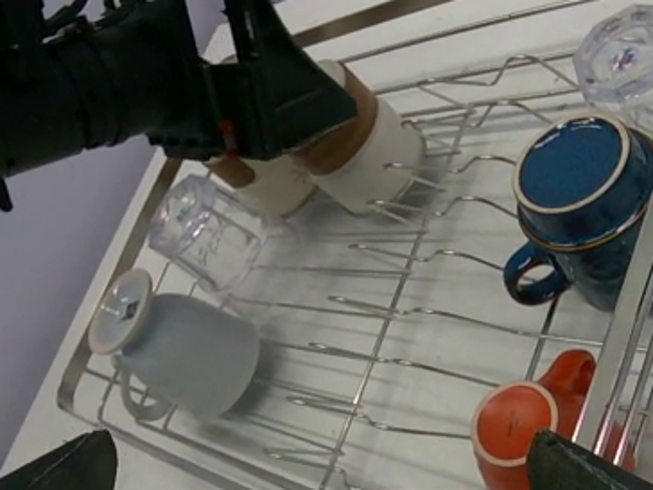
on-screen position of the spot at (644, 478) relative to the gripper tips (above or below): below
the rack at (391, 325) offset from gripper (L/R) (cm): right 4.6
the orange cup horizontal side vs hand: right
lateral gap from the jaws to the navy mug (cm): right 10.6
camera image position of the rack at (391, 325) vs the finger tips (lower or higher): higher
